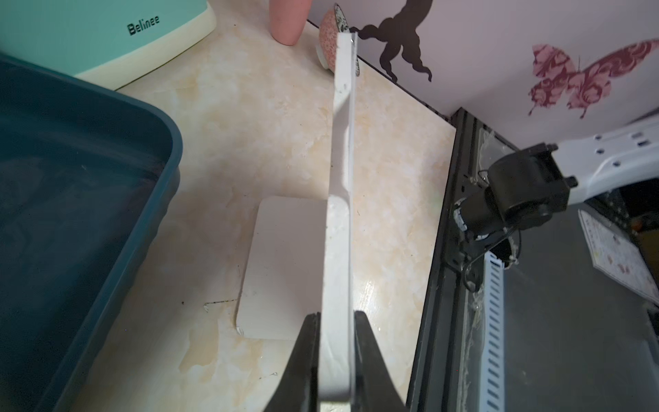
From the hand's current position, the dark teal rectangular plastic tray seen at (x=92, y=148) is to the left.
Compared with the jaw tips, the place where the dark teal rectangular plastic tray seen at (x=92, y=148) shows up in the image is higher.
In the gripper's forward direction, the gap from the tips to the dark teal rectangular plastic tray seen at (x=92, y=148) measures 18.6cm.
